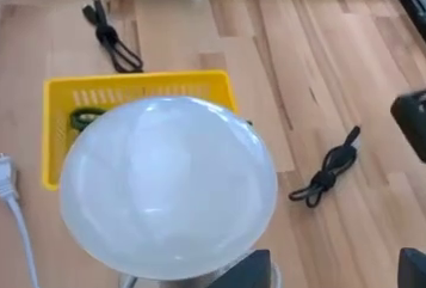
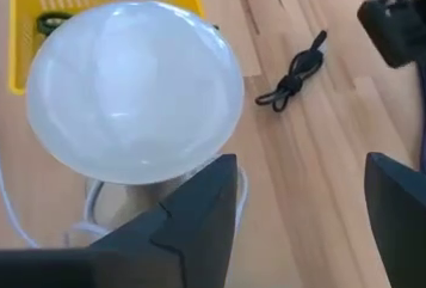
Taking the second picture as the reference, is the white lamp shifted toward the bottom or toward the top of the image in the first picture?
Toward the bottom.
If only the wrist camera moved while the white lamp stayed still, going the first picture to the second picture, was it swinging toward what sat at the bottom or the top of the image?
The bottom.
